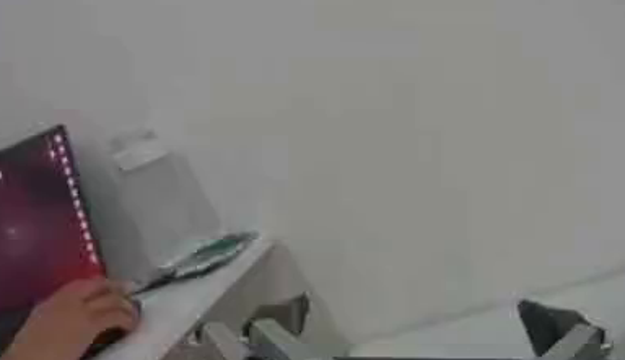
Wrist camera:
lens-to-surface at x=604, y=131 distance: 62.4 centimeters
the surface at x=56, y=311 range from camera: 56.9 centimeters
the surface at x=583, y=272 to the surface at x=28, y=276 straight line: 81.4 centimeters
